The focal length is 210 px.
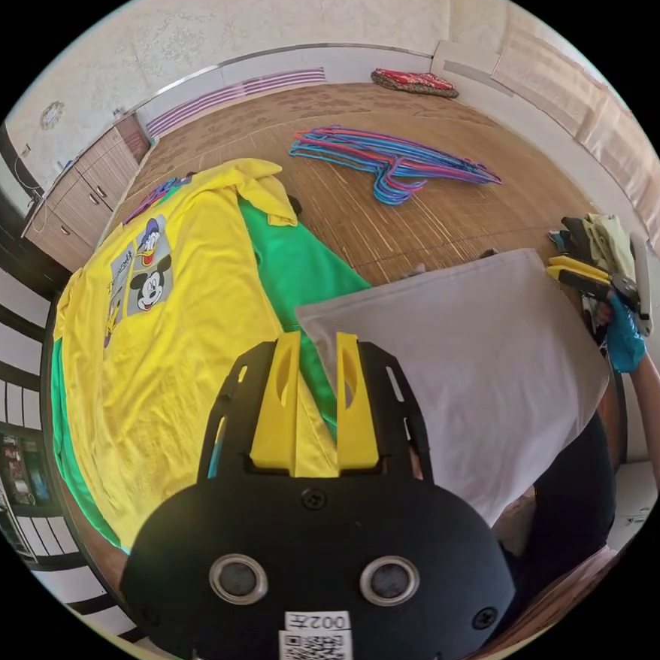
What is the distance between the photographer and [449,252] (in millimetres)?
306

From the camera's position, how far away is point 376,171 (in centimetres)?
37.6

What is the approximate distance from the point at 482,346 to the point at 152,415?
1.398ft

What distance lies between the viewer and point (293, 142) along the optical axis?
48.7cm

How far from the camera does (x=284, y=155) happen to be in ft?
1.479

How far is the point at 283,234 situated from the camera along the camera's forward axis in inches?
10.79

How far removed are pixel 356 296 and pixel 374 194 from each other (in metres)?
0.248

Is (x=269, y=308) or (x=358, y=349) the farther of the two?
(x=269, y=308)

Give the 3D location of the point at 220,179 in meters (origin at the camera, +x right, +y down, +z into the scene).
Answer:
(-0.145, -0.203, 0.221)

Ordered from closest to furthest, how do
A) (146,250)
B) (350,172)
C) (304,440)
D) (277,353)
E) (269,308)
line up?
(277,353), (304,440), (269,308), (146,250), (350,172)

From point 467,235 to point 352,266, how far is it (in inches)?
9.24

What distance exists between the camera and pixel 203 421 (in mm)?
199

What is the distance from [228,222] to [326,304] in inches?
6.31

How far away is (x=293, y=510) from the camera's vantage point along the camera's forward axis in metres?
0.042

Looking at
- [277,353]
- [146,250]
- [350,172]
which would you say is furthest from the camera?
[350,172]

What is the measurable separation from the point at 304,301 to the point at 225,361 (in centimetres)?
11.0

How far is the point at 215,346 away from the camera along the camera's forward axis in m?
0.206

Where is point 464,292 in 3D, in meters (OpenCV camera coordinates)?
(0.186, -0.053, 0.260)

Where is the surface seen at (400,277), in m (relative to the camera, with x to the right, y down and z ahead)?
(0.101, -0.075, 0.291)

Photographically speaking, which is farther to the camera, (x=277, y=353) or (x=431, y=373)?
(x=431, y=373)

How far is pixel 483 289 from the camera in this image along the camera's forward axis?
264 millimetres

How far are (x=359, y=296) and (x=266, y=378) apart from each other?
6.98 inches

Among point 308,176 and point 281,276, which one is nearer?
point 281,276
